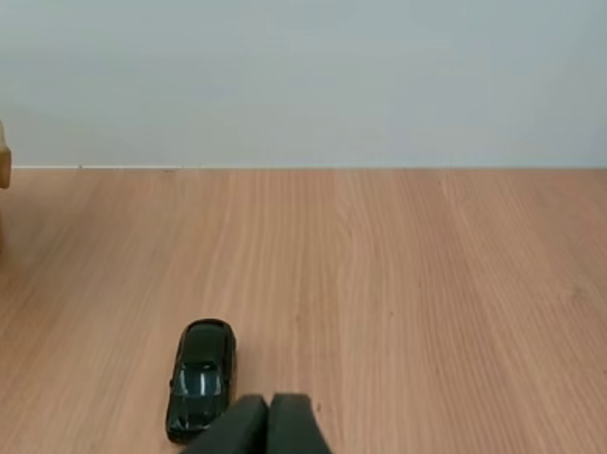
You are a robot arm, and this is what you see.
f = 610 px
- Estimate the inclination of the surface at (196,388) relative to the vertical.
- 77°
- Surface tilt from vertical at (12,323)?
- 90°
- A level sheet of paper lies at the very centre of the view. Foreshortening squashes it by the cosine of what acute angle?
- 58°
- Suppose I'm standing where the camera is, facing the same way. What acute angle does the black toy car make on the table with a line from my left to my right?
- 89°
